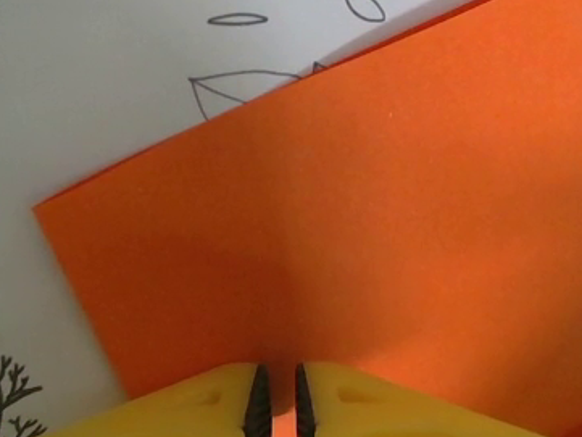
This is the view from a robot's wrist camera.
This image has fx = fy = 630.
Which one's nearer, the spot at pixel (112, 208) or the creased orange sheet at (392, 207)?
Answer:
the spot at pixel (112, 208)
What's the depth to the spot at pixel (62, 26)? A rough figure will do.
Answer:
7 cm
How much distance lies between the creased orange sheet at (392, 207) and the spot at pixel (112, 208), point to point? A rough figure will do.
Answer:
4 cm
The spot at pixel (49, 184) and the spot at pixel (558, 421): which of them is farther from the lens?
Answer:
the spot at pixel (558, 421)
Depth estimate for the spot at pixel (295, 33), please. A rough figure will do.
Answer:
8 cm
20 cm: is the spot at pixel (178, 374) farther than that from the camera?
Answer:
no
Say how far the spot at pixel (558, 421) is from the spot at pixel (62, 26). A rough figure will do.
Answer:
12 cm
